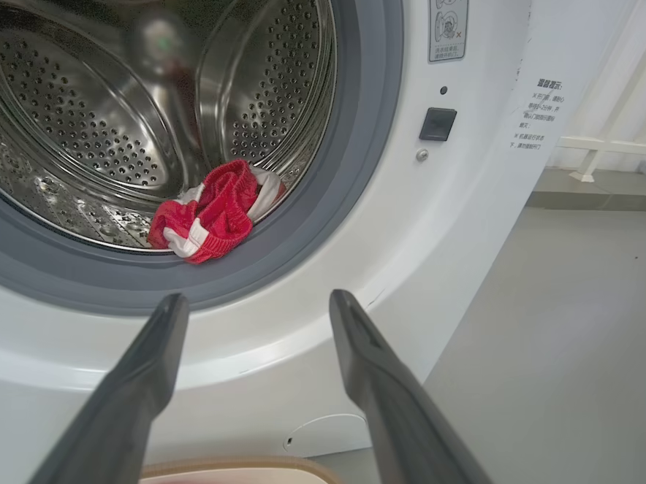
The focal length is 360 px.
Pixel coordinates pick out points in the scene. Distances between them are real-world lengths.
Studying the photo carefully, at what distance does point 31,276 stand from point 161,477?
0.832 feet

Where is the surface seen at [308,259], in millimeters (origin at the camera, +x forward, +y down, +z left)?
(314, 16, 13)

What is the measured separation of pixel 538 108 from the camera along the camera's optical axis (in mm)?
258

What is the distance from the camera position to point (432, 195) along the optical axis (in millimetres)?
294

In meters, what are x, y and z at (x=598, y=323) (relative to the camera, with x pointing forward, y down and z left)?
(0.976, 0.210, -0.699)

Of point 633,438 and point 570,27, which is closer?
point 570,27

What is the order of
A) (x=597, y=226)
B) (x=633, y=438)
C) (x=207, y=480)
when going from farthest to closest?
1. (x=597, y=226)
2. (x=633, y=438)
3. (x=207, y=480)

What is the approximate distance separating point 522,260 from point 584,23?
3.312ft

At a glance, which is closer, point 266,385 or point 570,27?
point 570,27

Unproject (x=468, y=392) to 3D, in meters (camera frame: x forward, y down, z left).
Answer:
(0.683, 0.281, -0.268)

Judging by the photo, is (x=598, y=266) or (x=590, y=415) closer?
(x=590, y=415)

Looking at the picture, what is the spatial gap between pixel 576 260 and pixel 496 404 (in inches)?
29.05

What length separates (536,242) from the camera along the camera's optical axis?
1244mm

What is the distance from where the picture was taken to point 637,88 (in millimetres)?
1357

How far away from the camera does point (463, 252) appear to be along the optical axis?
0.32 m

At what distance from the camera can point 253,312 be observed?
33.1 cm

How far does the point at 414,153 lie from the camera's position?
0.898ft

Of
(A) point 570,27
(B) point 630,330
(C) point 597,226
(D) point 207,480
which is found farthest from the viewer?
(C) point 597,226

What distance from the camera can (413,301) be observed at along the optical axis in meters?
0.34

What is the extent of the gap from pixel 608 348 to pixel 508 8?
0.97 meters

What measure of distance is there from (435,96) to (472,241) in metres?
0.13

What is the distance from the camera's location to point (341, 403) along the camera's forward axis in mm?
413

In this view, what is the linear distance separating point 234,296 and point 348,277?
0.347 ft
